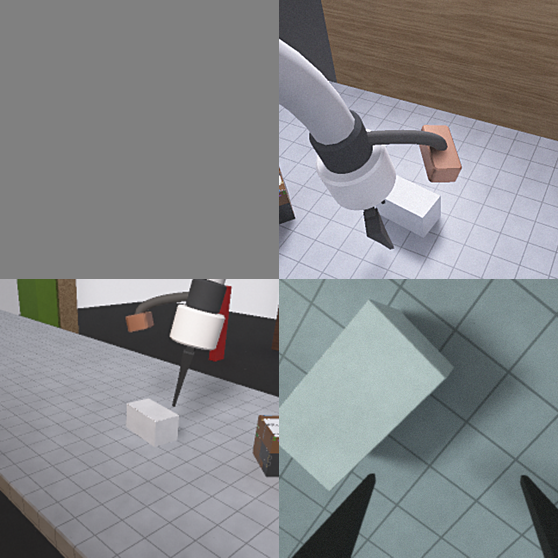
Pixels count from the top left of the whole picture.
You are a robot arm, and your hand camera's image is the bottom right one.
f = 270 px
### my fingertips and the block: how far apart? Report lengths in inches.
around 2.1 inches

